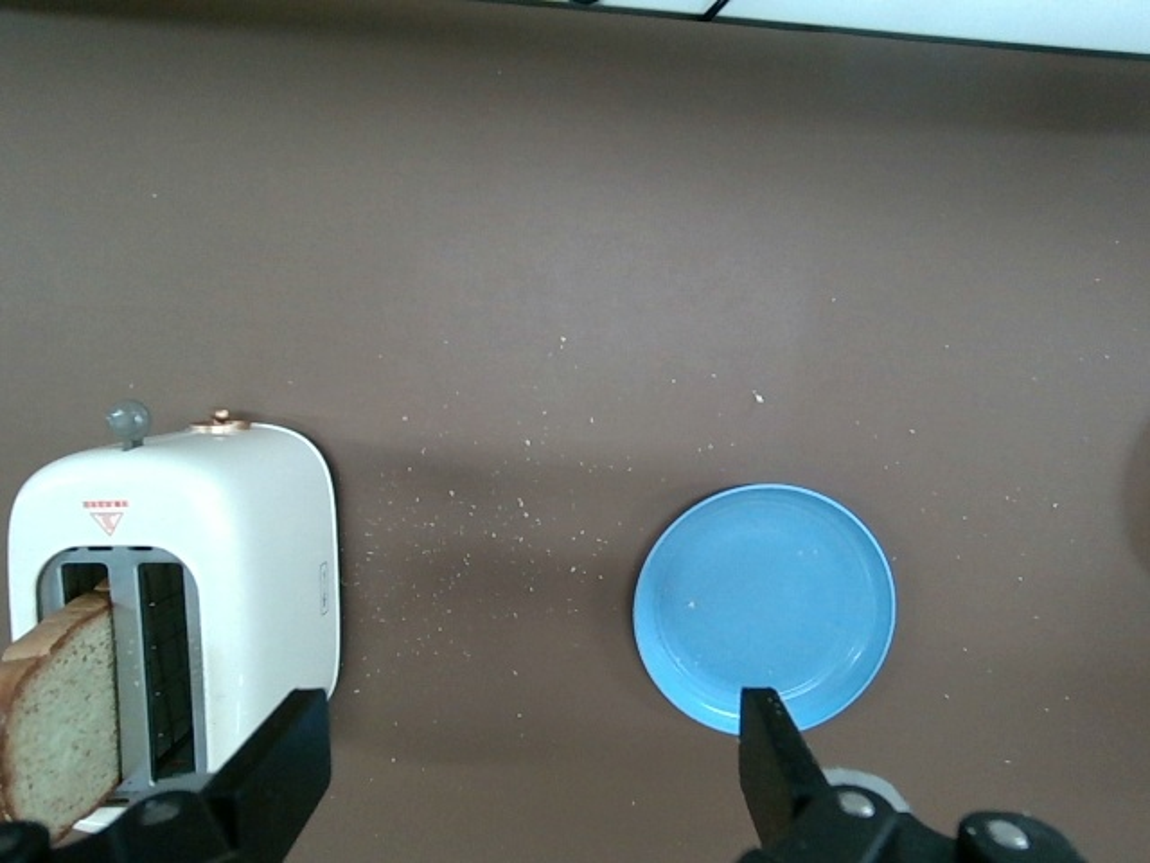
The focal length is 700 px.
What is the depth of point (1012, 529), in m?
0.543
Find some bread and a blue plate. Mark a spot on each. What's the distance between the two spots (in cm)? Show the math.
Bread: pixel (58, 673), depth: about 34.2 cm
Blue plate: pixel (764, 588), depth: about 54.0 cm
Difference across the image: about 40.2 cm
Depth difference = 54.0 - 34.2 = 19.8 cm
Straight-line distance = sqrt(difference across the image^2 + depth difference^2) = sqrt(40.2^2 + 19.8^2) = 44.8 cm
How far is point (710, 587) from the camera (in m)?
0.539
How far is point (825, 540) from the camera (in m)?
0.532
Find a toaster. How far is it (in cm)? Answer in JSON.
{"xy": [205, 522], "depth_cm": 37.3}
